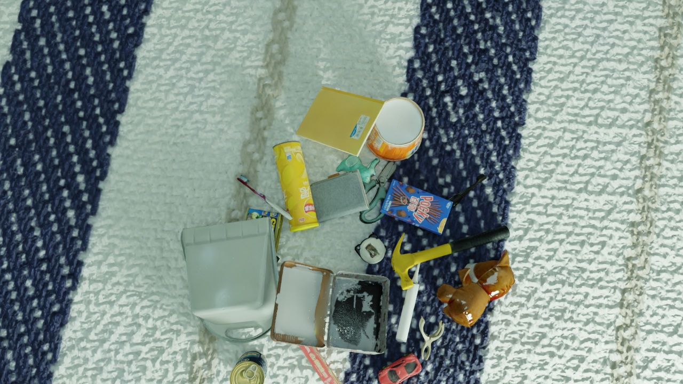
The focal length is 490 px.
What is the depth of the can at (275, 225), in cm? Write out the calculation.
Opposite edges: (282, 215), (275, 252)
True span across the line of sight ≈ 8.9 cm
Span in pixels = sqrt((282 - 275)^2 + (252 - 215)^2) = 38 px
Depth = focal length * true span / span in pixels = 490 * 8.9 / 38 = 114.8 cm
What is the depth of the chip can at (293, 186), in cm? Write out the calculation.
Opposite edges: (285, 142), (305, 230)
True span across the line of sight ≈ 21.7 cm
Span in pixels = sqrt((305 - 285)^2 + (230 - 142)^2) = 90 px
Depth = focal length * true span / span in pixels = 490 * 21.7 / 90 = 118.1 cm
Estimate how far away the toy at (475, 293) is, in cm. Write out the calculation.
Opposite edges: (443, 312), (509, 257)
True span across the line of sight ≈ 20.3 cm
Span in pixels = sqrt((509 - 443)^2 + (312 - 257)^2) = 86 px
Depth = focal length * true span / span in pixels = 490 * 20.3 / 86 = 115.7 cm
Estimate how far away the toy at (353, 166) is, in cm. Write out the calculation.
Opposite edges: (342, 160), (375, 174)
True span across the line of sight ≈ 8.8 cm
Span in pixels = sqrt((375 - 342)^2 + (174 - 160)^2) = 36 px
Depth = focal length * true span / span in pixels = 490 * 8.8 / 36 = 119.8 cm
